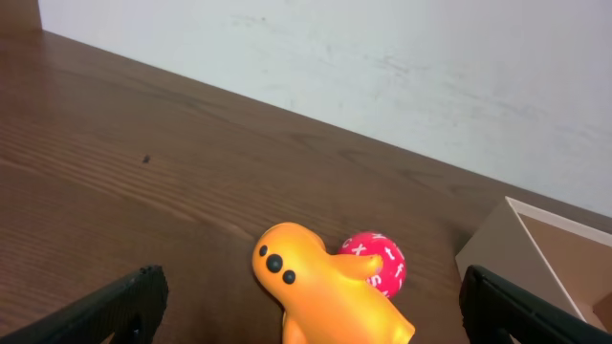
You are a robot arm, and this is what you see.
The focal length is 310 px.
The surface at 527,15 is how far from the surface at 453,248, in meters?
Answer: About 0.384 meters.
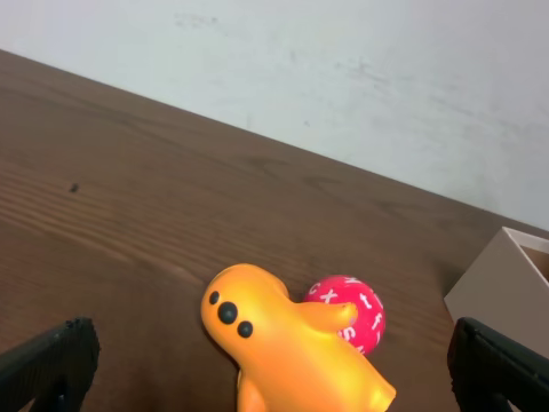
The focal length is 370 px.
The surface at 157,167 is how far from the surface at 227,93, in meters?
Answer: About 0.199 meters.
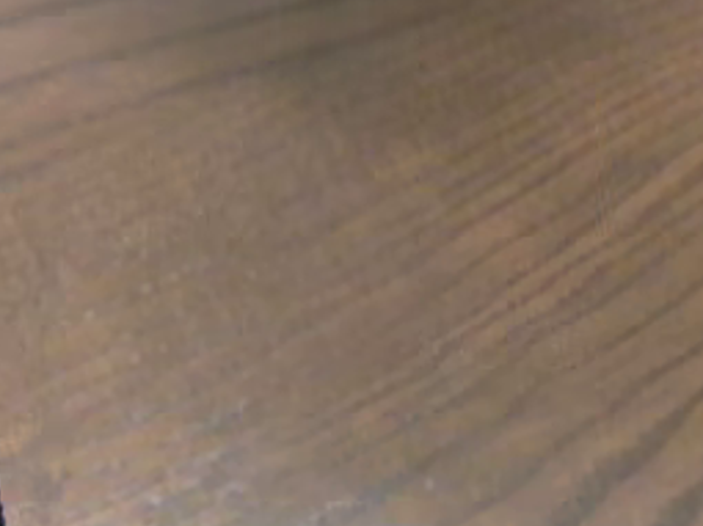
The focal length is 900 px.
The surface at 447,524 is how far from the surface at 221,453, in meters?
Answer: About 0.067 meters.
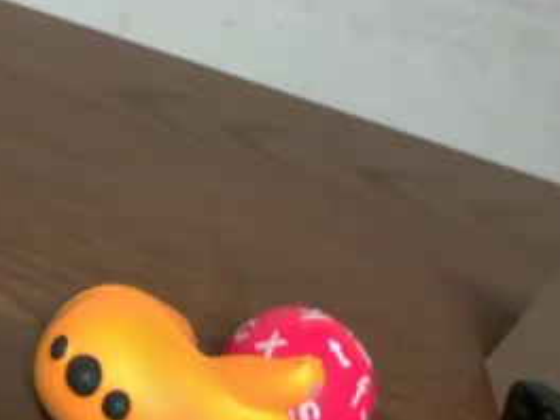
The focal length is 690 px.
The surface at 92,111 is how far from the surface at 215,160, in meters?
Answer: About 0.093 meters.
